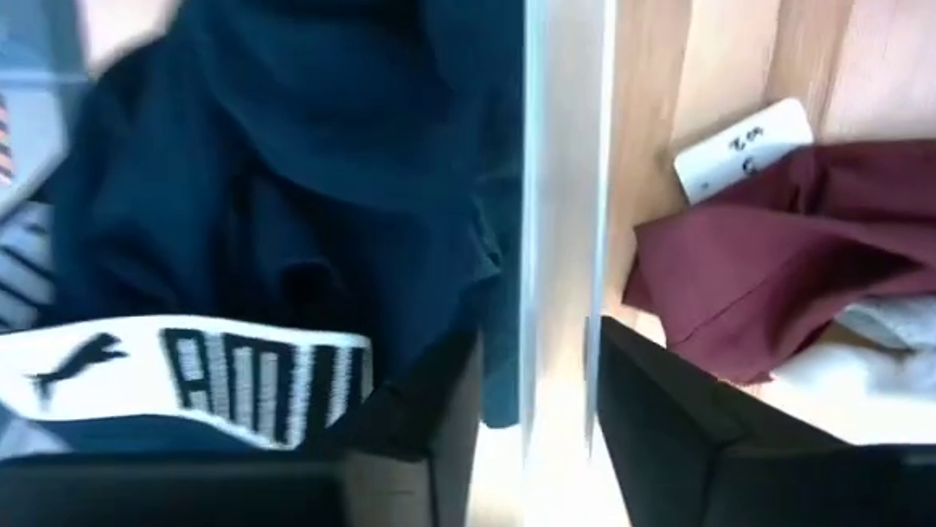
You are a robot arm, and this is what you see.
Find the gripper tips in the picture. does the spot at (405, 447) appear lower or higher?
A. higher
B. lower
B.
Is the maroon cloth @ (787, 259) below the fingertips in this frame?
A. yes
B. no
B.
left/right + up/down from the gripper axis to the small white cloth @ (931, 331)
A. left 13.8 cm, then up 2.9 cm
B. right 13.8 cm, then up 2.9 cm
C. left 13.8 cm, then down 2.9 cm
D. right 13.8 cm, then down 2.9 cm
D.
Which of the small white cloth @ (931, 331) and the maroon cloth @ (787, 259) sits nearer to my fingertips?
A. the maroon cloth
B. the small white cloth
A.
